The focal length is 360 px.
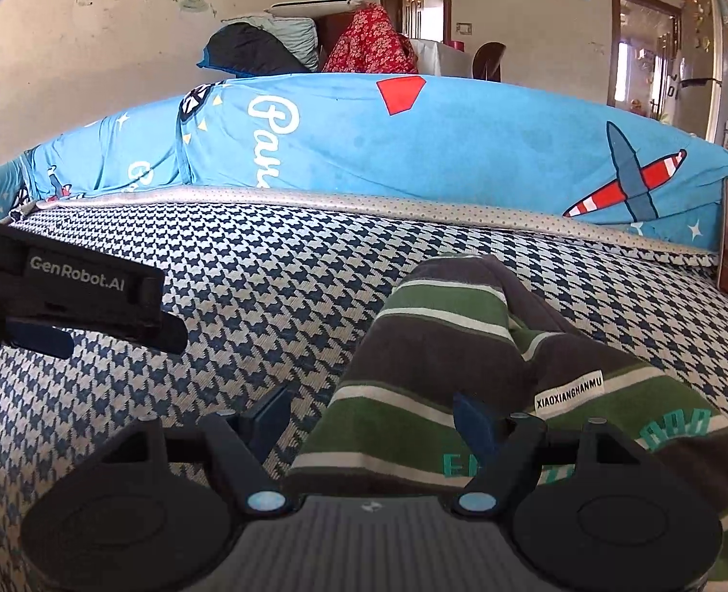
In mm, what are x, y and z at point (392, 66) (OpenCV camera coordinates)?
(100, -843, 1123)

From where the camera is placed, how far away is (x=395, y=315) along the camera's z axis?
186 millimetres

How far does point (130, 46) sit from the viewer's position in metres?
1.03

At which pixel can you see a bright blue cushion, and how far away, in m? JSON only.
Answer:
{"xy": [441, 145], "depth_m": 0.394}

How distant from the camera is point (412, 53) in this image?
1174 millimetres

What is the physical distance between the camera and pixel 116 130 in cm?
52.3

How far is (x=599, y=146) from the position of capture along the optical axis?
1.102 ft

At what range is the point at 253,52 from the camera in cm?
121.5

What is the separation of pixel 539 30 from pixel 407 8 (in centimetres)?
156.6

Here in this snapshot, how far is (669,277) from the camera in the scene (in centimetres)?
29.3

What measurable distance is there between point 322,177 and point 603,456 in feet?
1.44

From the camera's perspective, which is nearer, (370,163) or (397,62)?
(370,163)

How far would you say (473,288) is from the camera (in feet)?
0.68

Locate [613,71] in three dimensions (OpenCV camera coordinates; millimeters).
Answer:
(2412, -2233, 2352)

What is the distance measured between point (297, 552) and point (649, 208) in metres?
0.48

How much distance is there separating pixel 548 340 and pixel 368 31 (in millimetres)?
1359

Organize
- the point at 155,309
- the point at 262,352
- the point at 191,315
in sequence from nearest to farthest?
1. the point at 155,309
2. the point at 262,352
3. the point at 191,315

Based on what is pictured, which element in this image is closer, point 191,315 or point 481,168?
point 191,315
